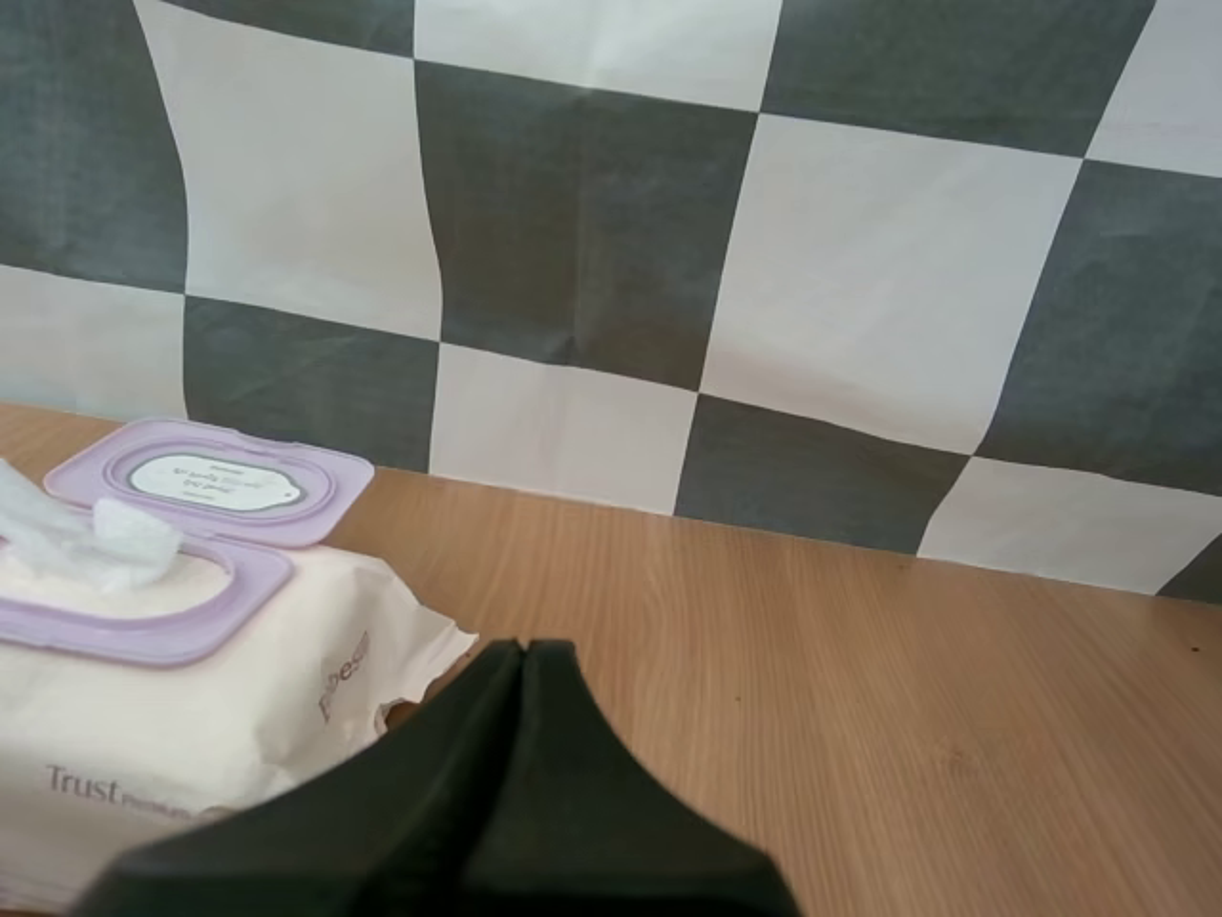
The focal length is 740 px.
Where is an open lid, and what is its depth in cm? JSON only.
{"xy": [212, 480], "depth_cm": 30.0}
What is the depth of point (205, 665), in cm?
20.8
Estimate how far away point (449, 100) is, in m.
0.344
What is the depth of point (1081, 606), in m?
0.442
